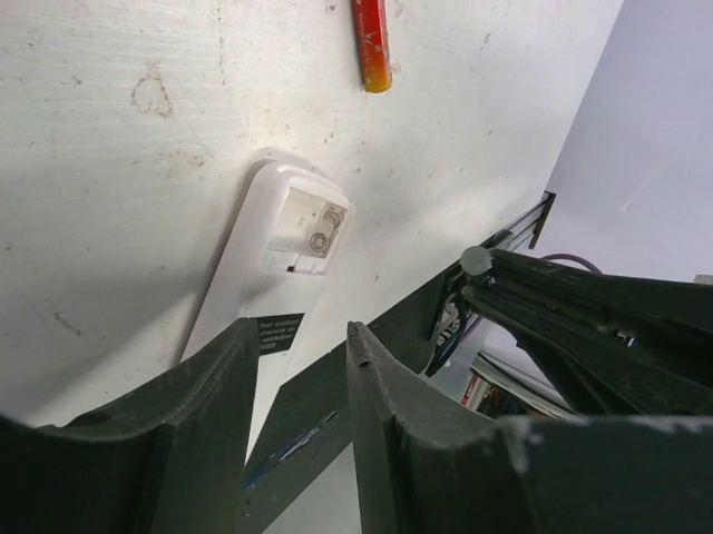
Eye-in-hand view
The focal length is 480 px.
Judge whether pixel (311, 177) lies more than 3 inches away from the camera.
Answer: Yes
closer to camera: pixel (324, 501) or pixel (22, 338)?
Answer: pixel (22, 338)
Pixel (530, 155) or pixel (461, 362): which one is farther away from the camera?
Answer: pixel (461, 362)
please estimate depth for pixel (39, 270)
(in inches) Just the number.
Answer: 4.3
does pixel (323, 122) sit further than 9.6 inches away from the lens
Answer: No
